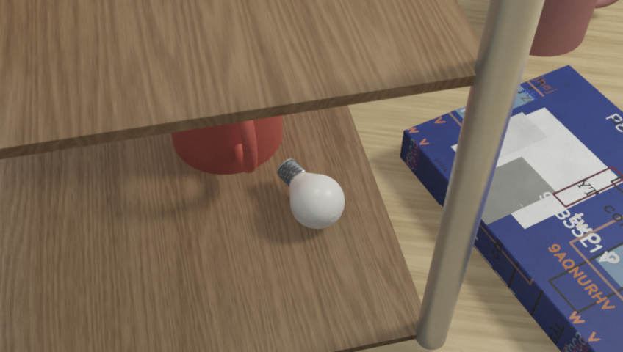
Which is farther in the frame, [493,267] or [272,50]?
[493,267]

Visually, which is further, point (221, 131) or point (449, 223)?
point (221, 131)

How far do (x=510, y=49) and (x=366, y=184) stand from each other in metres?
0.278

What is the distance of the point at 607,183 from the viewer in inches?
21.05

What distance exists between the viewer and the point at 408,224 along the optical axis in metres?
0.549

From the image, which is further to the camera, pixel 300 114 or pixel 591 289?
pixel 300 114

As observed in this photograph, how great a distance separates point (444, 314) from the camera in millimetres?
450

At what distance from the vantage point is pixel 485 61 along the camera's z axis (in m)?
0.307

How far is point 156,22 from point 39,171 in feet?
0.912

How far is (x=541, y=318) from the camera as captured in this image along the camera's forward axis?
48.9cm

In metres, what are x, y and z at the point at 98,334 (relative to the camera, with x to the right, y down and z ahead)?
(-0.136, 0.101, 0.483)

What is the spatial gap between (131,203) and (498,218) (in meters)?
0.261

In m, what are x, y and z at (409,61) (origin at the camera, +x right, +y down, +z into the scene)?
(0.042, -0.049, 0.322)

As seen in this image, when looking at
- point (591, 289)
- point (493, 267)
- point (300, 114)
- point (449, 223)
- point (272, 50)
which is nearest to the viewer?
point (272, 50)

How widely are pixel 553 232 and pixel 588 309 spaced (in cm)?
5.9

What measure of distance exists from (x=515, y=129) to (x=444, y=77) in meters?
0.271

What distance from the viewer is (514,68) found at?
30.5 centimetres

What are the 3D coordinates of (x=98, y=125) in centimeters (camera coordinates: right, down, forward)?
(-8.3, -2.0, 29.7)

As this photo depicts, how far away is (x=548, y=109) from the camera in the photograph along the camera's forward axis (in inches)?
22.95

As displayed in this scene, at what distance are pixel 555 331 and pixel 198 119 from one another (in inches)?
11.60

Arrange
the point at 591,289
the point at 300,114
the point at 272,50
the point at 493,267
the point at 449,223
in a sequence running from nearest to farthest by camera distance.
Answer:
1. the point at 272,50
2. the point at 449,223
3. the point at 591,289
4. the point at 493,267
5. the point at 300,114

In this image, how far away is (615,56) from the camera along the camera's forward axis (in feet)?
2.203

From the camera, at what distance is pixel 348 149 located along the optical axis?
1.933ft
